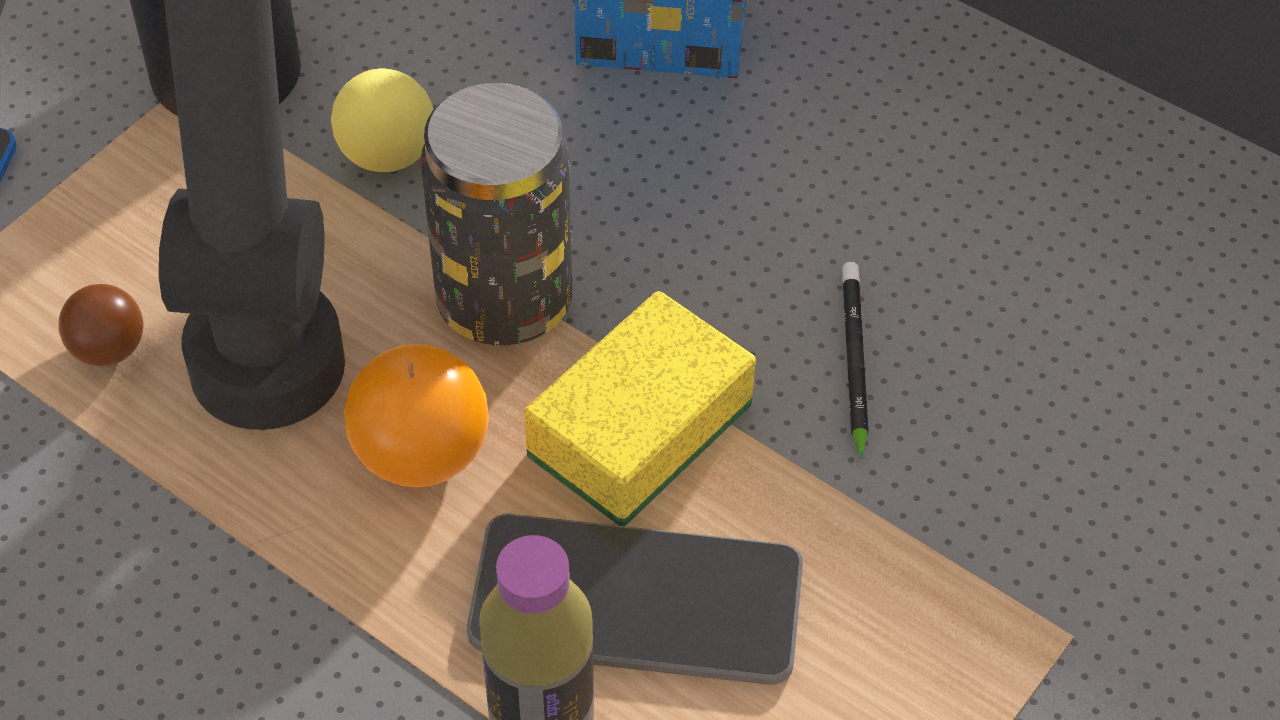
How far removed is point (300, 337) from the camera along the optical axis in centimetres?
108.9

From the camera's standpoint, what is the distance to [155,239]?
1.178 meters

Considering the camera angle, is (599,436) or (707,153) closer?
(599,436)

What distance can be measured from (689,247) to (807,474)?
0.527ft

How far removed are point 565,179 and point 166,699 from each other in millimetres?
314

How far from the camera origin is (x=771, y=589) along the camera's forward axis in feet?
3.413

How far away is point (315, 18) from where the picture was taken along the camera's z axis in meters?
1.284

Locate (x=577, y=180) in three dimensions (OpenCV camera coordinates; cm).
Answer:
(-3.5, -10.1, 120.9)

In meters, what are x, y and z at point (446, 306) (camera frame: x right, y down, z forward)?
(-0.101, -0.028, 1.125)

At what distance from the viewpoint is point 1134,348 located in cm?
114.2

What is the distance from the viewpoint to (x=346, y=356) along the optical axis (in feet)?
3.714

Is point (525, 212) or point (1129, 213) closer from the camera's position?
point (525, 212)

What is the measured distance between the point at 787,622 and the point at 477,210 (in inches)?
9.77

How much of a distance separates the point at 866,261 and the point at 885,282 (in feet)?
0.057

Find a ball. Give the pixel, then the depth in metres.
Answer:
[100,325], 1.095 metres

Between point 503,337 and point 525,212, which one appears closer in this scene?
point 525,212

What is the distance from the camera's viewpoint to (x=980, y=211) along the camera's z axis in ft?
3.930

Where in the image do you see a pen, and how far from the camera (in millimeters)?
(855, 355), 1126 millimeters

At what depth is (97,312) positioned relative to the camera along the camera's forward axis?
43.14 inches
